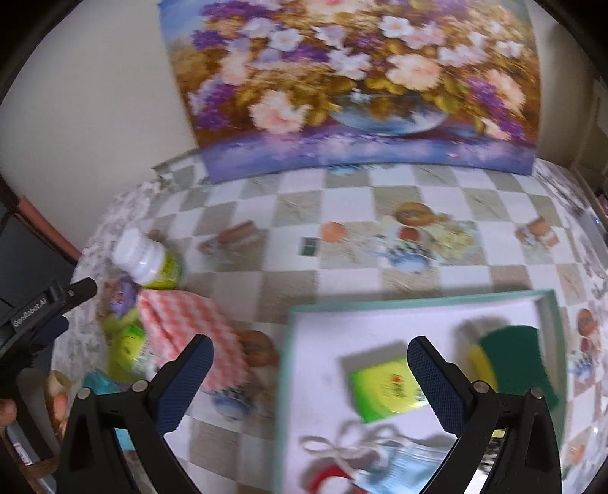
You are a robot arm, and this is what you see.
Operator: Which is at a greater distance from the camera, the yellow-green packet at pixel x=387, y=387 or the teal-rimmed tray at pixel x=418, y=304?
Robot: the teal-rimmed tray
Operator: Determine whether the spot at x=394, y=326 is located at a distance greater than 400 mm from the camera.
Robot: no
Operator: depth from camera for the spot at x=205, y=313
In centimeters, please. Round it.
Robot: approximately 22 cm
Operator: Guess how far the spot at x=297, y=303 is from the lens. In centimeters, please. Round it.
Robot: approximately 24 cm
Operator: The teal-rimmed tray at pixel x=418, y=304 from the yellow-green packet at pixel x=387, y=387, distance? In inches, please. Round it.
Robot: approximately 3 in
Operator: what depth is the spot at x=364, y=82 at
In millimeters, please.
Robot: approximately 233 mm
